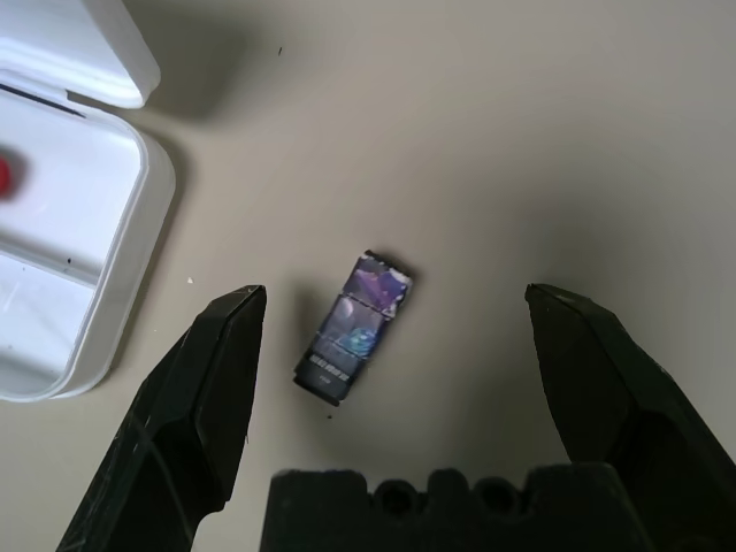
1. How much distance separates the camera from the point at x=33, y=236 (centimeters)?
14.1
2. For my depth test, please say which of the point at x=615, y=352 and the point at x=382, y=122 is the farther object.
point at x=382, y=122
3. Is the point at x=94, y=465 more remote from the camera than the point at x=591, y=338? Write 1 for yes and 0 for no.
1
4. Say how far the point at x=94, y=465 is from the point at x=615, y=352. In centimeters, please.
14.5
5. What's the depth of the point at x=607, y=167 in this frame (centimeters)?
13.0
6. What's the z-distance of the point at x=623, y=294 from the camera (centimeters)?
12.8
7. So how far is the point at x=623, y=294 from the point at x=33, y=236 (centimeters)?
17.9
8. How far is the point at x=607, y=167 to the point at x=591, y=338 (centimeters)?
6.4
